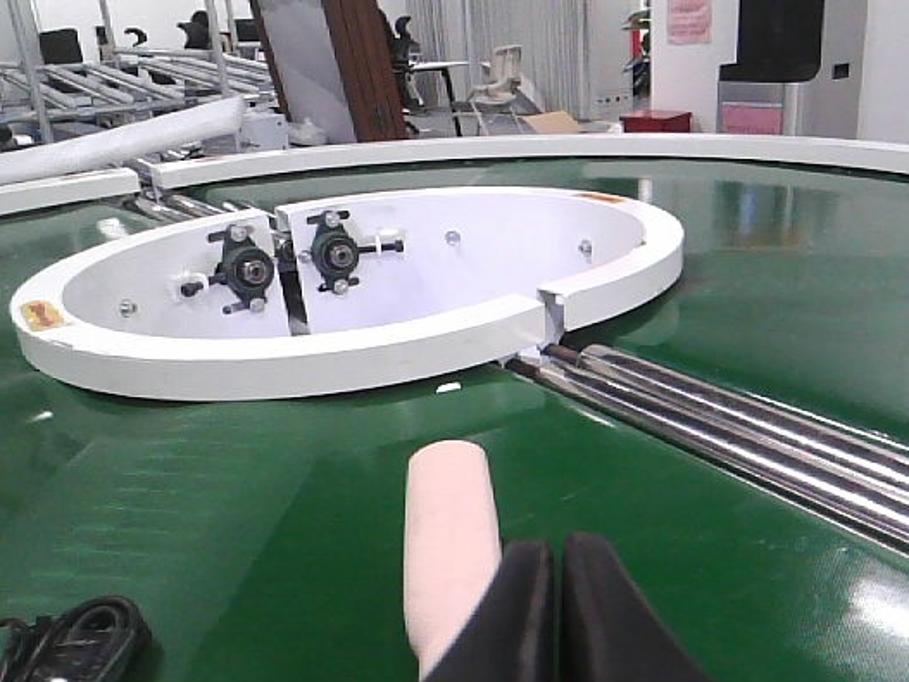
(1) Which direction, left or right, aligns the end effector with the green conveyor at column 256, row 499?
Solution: The green conveyor at column 256, row 499? left.
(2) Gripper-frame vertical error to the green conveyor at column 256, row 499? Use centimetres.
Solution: The gripper should go 16.4 centimetres down.
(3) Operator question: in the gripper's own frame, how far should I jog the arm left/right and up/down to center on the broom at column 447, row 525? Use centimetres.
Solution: Shift 3.9 centimetres to the left and 10.6 centimetres down.
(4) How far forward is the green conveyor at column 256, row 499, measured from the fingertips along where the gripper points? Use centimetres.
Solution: 33.1 centimetres or so.
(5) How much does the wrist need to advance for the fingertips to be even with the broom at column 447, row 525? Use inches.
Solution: I'd say 7.9 inches.
